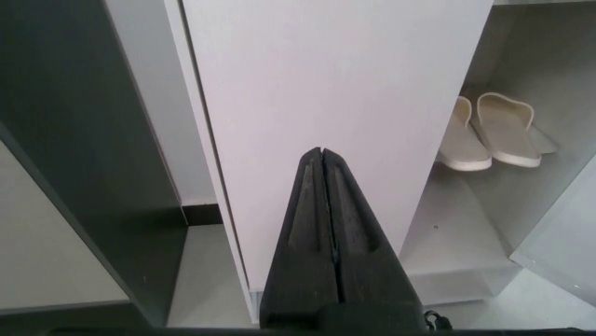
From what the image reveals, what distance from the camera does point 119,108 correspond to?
37.1 centimetres

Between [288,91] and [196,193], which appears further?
[196,193]

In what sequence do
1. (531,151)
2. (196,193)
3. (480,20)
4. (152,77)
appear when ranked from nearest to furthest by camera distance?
1. (480,20)
2. (531,151)
3. (152,77)
4. (196,193)

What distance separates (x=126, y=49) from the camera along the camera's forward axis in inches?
15.16

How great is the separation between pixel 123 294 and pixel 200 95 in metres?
0.297

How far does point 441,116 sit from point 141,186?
377 millimetres

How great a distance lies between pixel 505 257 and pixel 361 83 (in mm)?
370

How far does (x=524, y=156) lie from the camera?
0.317 metres

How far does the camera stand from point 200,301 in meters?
0.489

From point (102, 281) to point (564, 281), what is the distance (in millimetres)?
560

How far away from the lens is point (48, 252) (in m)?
0.303

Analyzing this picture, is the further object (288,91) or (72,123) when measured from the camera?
(72,123)

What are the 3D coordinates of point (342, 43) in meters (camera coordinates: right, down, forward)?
(0.029, -0.083, 0.196)

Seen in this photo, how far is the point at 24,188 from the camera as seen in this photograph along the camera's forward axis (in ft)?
0.812

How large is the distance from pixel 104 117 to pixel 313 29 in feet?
0.887

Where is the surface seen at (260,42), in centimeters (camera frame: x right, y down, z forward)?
(-2.3, -8.1, 19.1)

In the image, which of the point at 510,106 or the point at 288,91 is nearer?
the point at 288,91

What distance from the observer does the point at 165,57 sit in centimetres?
39.6

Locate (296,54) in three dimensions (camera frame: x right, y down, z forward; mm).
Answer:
(0, -76, 198)

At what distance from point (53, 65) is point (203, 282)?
37.7 centimetres

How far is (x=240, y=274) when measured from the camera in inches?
14.33

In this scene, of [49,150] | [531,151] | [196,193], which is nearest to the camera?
[49,150]

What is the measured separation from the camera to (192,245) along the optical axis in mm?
564
